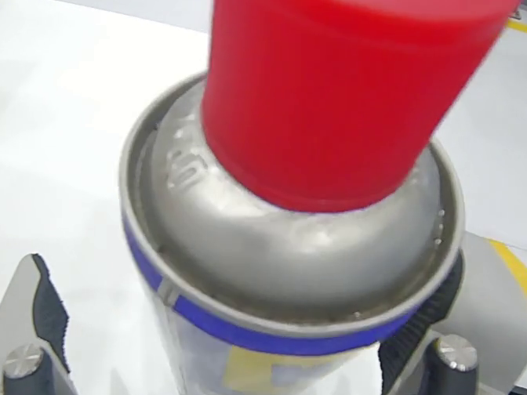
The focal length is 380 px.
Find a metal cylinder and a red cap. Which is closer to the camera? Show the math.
Metal cylinder: at (262, 293), depth ≈ 5.9 cm
Red cap: at (360, 3), depth ≈ 3.3 cm
Comparison: 3.3 < 5.9
Closer: red cap
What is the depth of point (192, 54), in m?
0.332
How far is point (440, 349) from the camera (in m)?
0.070
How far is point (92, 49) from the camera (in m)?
0.328
